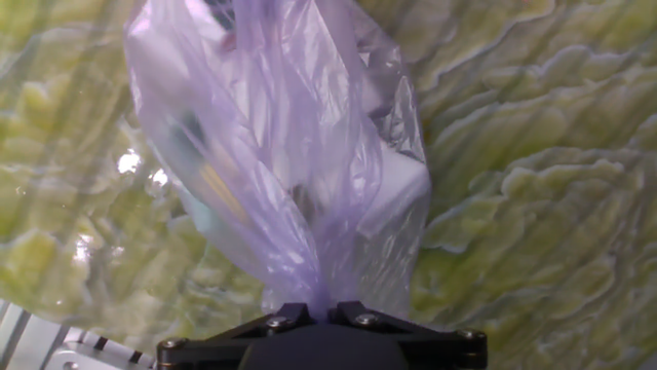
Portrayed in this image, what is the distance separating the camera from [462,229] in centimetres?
48.0

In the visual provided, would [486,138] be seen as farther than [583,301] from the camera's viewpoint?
No

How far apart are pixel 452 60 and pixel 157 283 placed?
0.359 metres

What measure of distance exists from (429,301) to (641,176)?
251mm

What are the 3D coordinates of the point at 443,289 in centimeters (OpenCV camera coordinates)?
(12.3, 11.9, 51.1)

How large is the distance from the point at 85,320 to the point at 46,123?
215mm

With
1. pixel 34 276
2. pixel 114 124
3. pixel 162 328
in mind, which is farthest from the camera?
pixel 162 328

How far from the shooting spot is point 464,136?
1.430 ft

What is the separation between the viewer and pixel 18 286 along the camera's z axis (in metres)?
0.464

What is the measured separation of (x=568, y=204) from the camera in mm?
477

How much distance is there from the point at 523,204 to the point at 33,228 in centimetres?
47.7

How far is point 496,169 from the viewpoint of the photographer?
45.3 centimetres

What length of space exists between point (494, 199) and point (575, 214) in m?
0.092

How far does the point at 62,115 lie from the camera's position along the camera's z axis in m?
0.396

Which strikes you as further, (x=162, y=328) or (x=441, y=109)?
(x=162, y=328)

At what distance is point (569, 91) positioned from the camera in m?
0.426

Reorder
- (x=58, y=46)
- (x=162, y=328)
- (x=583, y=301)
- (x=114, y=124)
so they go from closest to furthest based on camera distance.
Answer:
(x=58, y=46), (x=114, y=124), (x=162, y=328), (x=583, y=301)

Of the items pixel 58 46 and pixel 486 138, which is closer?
pixel 58 46

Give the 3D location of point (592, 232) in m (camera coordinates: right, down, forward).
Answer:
(0.277, 0.055, 0.495)

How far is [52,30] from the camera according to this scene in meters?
0.367

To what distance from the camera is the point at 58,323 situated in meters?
0.488

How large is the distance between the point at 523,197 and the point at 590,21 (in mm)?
172

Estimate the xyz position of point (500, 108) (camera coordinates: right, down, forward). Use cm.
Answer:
(15.5, -6.6, 42.7)
